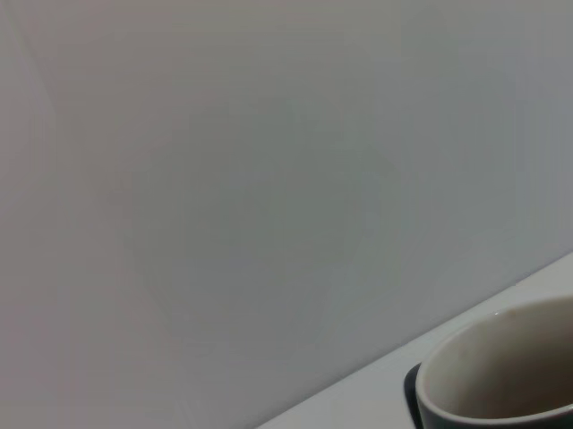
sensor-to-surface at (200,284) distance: 17.3 inches
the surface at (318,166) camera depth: 17.7 inches
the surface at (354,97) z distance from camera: 17.7 inches
